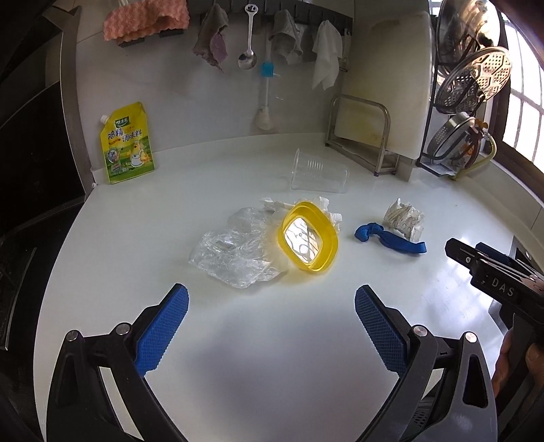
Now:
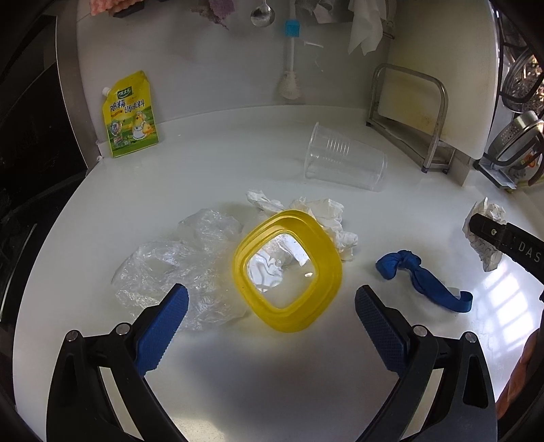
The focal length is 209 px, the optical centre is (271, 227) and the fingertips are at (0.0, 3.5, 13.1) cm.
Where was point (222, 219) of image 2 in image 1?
[259, 213]
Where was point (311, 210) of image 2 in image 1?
[313, 202]
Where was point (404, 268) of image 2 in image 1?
[373, 234]
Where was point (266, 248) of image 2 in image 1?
[291, 227]
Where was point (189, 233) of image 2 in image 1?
[239, 223]
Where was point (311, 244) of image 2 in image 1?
[316, 224]
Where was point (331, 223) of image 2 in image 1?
[324, 210]
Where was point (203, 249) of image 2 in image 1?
[253, 231]
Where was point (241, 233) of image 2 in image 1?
[272, 221]
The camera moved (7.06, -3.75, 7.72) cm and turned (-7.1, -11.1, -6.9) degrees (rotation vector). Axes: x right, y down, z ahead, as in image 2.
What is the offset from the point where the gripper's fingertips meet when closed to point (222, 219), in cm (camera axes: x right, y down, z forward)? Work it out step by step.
Same point in image 1: (259, 213)
Lens distortion: small
Corrected for the turn = (259, 213) rotated by (7.1, 11.1, 6.9) degrees = (303, 187)
Disparity in x = 303 - 222 = 81 px
Pixels from centre = 303 - 271 = 32 px
Depth = (focal length × move right - pixels from centre × move ahead) / disparity = (209 × 7.06 - 32 × 7.72) / 81 = (1475.54 - 247.04) / 81 = 1228.5 / 81 = 15.2 cm
Right of the camera = (x - centre x) × depth / focal length = (222 - 271) × 15.2 / 209 = -3.6 cm
Down from the camera = (y - centre y) × depth / focal length = (219 - 227) × 15.2 / 209 = -0.6 cm
From the fingertips = (right, down, depth) - fingertips = (-3.6, -0.6, 15.2) - (0.0, 3.5, 13.1) = (-3.6, -4.1, 2.1) cm
If I closed now, would that point be between the fingertips? no
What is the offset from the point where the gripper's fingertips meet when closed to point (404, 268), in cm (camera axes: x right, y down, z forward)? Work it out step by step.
Same point in image 1: (373, 234)
Lens distortion: too large to triangulate
Estimated depth ≈ 15.4 cm
Right of the camera ≈ 11.6 cm
Down from the camera ≈ 3.6 cm
From the fingertips = (right, down, depth) - fingertips = (11.6, 3.6, 15.4) - (0.0, 3.5, 13.1) = (11.6, 0.1, 2.3) cm
If I closed now, would that point be between the fingertips? no
